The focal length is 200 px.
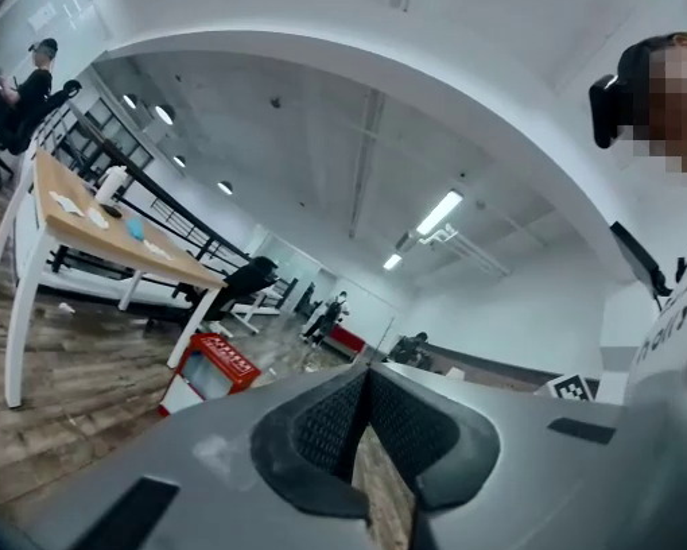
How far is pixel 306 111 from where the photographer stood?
9.234 ft

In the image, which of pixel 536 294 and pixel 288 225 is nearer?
pixel 536 294

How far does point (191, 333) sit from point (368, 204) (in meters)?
4.073

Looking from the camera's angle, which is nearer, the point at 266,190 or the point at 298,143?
the point at 298,143

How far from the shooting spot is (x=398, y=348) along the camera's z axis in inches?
195.95

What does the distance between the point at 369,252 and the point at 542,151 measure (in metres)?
5.379

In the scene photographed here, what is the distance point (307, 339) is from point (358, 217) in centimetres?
342.4

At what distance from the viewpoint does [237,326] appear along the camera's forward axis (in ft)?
10.047

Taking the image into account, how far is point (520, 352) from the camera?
182.6 cm

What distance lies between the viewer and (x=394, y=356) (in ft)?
15.842

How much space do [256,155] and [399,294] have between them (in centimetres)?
546.1

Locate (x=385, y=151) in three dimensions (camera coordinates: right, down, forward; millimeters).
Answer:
(634, -1937, 2840)

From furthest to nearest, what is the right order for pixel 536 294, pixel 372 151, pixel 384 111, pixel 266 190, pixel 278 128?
pixel 266 190
pixel 278 128
pixel 372 151
pixel 384 111
pixel 536 294

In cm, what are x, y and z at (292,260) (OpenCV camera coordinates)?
(-153.4, -42.3, 614.6)

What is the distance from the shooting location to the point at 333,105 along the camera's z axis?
8.358 ft

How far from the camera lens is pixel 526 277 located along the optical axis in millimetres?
2239

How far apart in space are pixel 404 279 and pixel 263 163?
512.0 centimetres

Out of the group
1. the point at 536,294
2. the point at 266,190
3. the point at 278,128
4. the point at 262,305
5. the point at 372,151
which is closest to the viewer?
the point at 536,294

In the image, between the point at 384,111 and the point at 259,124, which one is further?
the point at 259,124

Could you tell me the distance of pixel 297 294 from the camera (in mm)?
6016

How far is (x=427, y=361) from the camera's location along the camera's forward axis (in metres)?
3.775

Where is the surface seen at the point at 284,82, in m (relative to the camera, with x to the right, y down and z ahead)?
(-1.001, -2.985, 2.439)

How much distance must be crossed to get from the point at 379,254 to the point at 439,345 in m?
3.239
